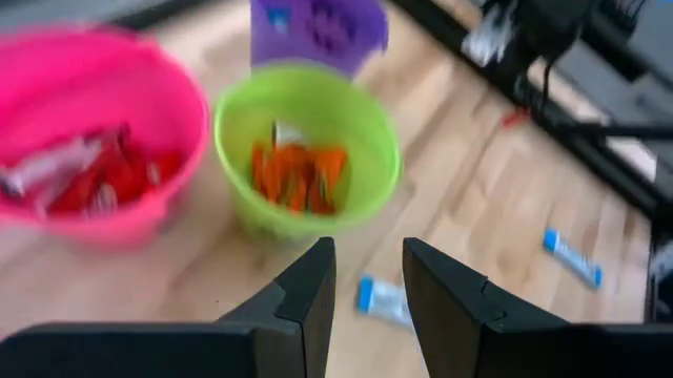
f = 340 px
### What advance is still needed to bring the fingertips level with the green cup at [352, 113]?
227 mm.

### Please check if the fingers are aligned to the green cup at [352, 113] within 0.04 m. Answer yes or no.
Yes.

